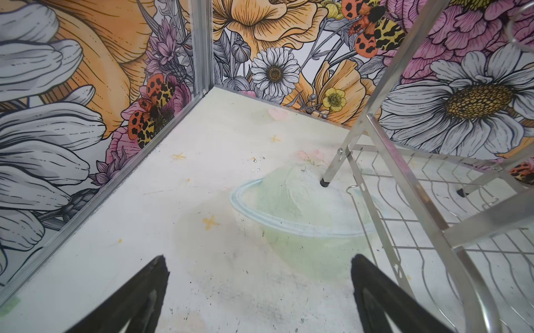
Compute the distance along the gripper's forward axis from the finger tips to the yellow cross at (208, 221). 14.7 centimetres
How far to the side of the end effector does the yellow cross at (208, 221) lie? 7.3 centimetres to the left
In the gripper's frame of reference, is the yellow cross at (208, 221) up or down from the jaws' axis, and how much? 10.9 centimetres down
